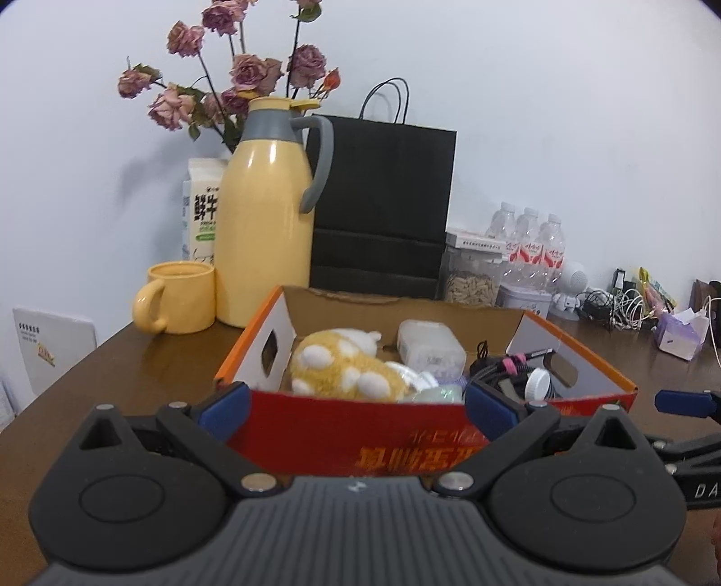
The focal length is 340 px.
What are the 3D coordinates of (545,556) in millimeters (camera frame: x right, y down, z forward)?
(29, 40, 35)

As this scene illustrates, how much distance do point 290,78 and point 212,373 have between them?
0.42 m

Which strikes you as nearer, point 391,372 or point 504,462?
point 504,462

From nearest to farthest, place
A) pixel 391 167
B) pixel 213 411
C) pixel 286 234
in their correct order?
pixel 213 411
pixel 286 234
pixel 391 167

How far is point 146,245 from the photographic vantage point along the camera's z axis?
639mm

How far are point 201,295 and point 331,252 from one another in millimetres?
239

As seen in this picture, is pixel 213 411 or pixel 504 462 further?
pixel 213 411

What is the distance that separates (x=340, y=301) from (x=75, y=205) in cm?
75.4

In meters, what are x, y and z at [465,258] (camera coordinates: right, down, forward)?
(0.182, -0.072, 0.547)

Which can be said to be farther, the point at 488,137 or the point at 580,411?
the point at 488,137

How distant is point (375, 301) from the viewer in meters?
0.40

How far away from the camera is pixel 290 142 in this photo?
39.6 centimetres

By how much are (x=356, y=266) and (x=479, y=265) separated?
21.4 centimetres

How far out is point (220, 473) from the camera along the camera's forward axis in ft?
0.20

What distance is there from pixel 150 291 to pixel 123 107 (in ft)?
1.90

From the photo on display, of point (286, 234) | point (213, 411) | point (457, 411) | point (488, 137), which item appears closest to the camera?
point (213, 411)

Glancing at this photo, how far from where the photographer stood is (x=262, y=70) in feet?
1.24

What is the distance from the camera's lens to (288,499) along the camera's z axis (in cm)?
5.4

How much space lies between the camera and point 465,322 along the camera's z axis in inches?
16.36

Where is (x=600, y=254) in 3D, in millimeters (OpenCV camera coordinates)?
(628, -121, 700)

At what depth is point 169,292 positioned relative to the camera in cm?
36.7

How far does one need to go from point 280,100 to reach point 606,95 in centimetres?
82.5

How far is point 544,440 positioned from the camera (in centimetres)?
7.6
